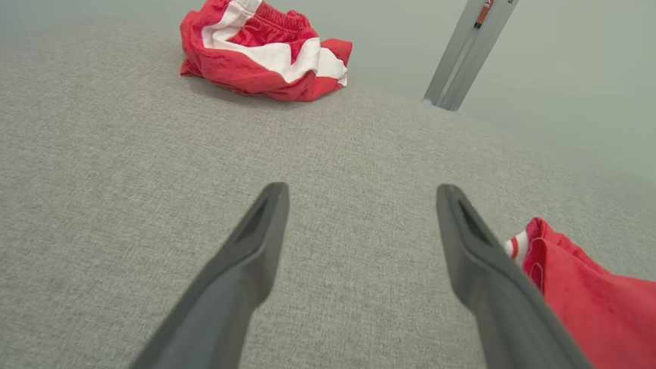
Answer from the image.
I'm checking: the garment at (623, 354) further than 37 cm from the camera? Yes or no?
No.
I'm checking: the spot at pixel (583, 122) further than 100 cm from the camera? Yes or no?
No.
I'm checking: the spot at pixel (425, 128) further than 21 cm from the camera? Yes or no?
Yes.
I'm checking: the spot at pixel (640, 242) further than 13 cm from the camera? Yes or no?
Yes.
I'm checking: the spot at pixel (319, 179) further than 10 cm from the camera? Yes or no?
Yes.
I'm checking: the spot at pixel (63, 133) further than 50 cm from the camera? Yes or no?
No.
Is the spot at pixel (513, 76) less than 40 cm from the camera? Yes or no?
No.
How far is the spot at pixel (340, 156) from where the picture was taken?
30.2 cm.
